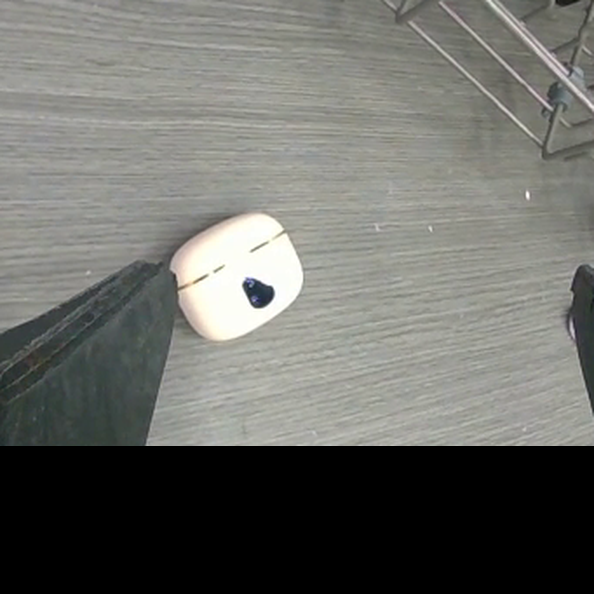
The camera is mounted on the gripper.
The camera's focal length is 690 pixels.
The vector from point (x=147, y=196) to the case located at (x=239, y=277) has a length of 2.1 in.
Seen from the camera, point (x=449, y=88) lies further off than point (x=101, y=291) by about 9.9 in.
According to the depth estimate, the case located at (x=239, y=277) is 11.0 in from the camera.
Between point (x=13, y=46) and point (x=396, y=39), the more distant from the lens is point (x=396, y=39).
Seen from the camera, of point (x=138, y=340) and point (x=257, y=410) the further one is point (x=257, y=410).
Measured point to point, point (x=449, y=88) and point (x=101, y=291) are 11.5 in apart.
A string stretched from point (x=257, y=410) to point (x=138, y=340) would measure 7.0 in.
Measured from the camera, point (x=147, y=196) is 11.4 in away.
